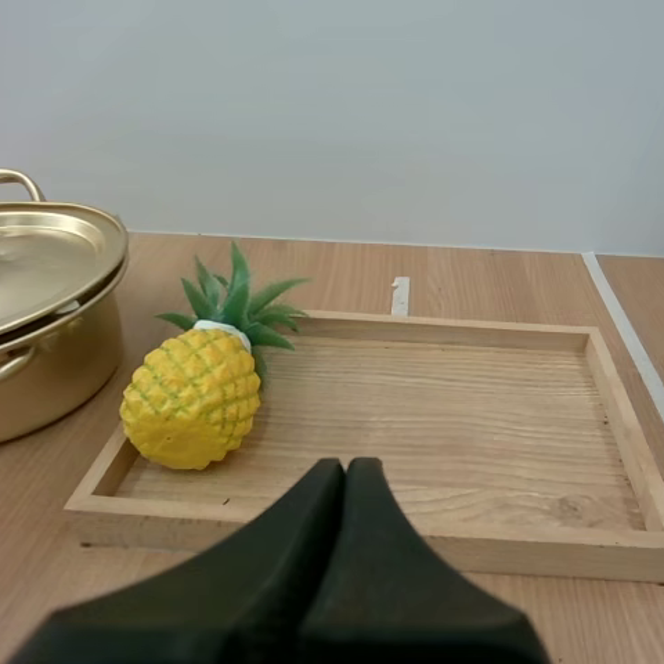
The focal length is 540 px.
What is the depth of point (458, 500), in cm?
25.2
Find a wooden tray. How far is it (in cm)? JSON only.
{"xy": [502, 428], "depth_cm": 29.1}
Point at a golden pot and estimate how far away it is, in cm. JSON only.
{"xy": [40, 314], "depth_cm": 24.2}
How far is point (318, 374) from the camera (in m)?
0.322
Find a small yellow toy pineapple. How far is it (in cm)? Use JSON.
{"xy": [191, 400], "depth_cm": 22.6}
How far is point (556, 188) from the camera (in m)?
0.449
